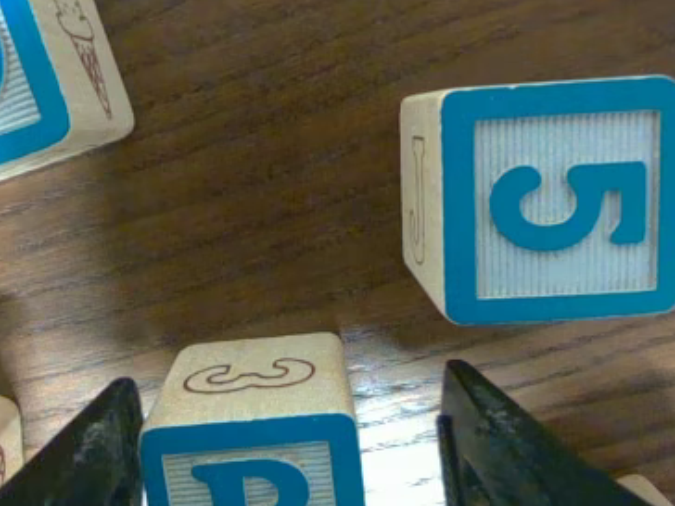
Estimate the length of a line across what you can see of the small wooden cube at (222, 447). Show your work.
Actual span ~ 2.9 cm
Edges: (141, 455), (357, 436)
Apparent span = sqrt((357 - 141)**2 + (455 - 436)**2) = 217 px
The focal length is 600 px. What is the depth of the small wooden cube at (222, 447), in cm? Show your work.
Depth = focal length * actual span / apparent span = 600 * 2.9 / 217 = 8.0 cm
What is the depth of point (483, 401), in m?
0.08
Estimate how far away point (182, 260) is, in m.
0.11
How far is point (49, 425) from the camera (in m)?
0.11
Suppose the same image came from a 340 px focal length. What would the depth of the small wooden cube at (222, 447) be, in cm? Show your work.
Depth = focal length * actual span / apparent span = 340 * 2.9 / 217 = 4.5 cm
